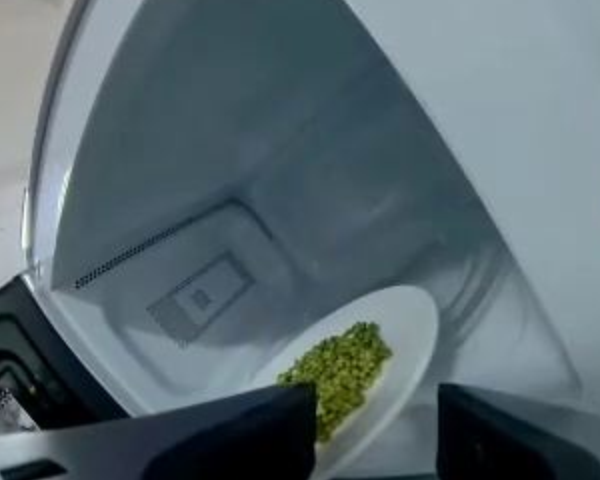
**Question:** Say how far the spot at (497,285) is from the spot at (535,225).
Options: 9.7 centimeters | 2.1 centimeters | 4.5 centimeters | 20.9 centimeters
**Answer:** 9.7 centimeters

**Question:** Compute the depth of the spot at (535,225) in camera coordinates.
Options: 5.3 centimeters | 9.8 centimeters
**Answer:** 5.3 centimeters

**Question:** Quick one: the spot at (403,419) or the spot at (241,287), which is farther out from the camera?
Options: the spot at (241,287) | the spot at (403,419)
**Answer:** the spot at (241,287)

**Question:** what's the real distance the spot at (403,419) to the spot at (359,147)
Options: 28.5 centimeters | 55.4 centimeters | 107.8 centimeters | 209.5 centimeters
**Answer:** 28.5 centimeters

